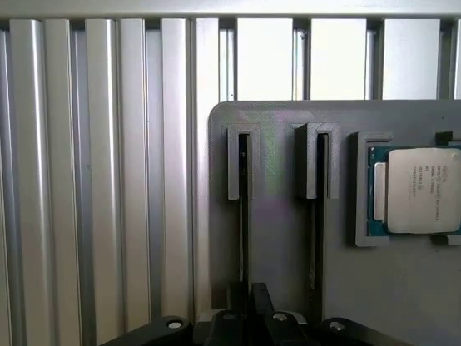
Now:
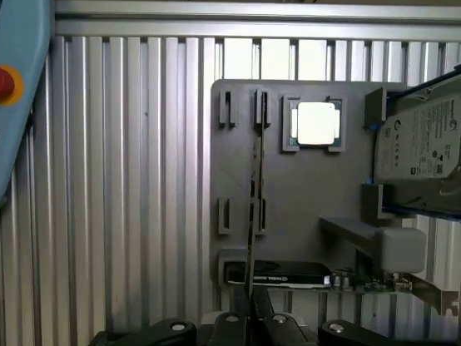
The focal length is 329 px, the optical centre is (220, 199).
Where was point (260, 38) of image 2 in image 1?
[309, 18]
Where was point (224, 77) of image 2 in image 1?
[237, 95]
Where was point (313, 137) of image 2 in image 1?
[418, 220]
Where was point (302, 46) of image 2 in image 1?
[391, 32]
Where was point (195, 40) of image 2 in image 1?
[180, 22]
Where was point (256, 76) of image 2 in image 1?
[299, 91]
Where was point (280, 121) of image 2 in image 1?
[348, 184]
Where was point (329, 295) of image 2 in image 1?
out of view
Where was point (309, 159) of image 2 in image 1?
[402, 255]
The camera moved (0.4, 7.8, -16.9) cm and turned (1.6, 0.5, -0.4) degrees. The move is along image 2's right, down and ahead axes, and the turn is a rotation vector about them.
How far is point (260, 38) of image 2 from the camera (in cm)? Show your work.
Match in image 1: (309, 18)
Lens distortion: small
Without the rotation = (309, 18) rotated by (-1.6, -0.5, 0.4) degrees = (306, 31)
Shift in x = 306 - 260 = 46 px
Pixels from centre = 306 - 220 = 86 px
Depth = (focal length * move right - pixels from centre * move ahead) / shift = (329 * 0.4 - 86 * (-16.9)) / 46 = (131.6 - (-1453.4)) / 46 = 1585 / 46 = 34.5 cm
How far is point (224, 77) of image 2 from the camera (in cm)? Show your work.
Match in image 1: (237, 95)
Lens distortion: small
Without the rotation = (237, 95) rotated by (-1.6, -0.5, 0.4) degrees = (235, 105)
Shift in y = 105 - 77 = 28 px
Pixels from centre = 105 - 199 = -94 px
Depth = (focal length * move down - pixels from centre * move ahead) / shift = (329 * 7.8 - (-94) * (-16.9)) / 28 = (2566.2 - 1588.6) / 28 = 977.6 / 28 = 34.9 cm
